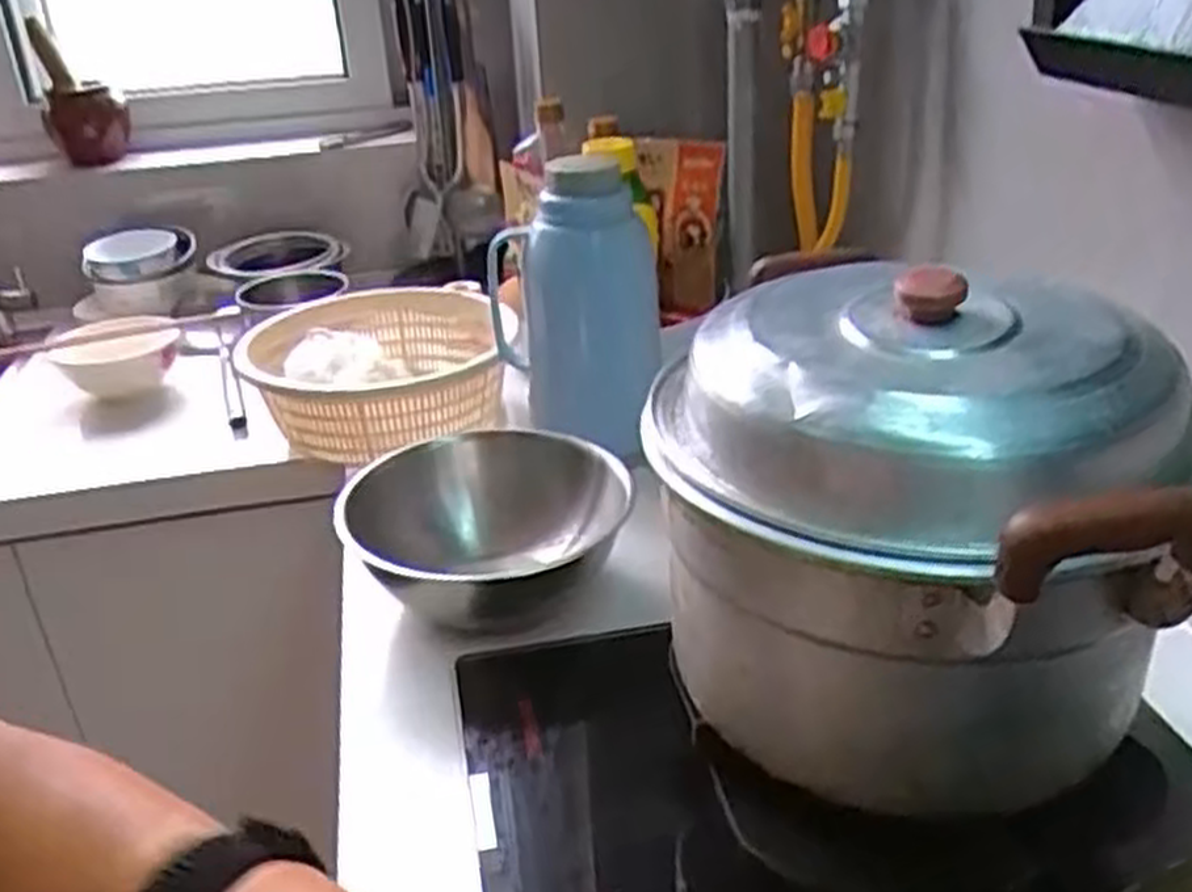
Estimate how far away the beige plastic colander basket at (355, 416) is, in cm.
110.9
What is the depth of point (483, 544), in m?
0.784
